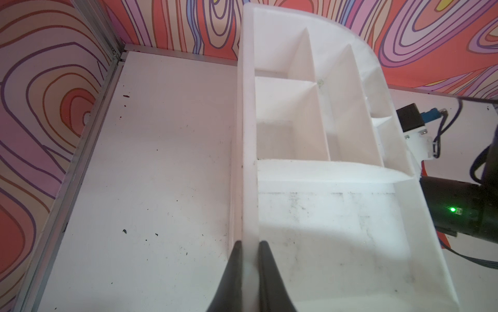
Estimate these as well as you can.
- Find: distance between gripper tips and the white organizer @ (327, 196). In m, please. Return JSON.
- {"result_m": 0.104}
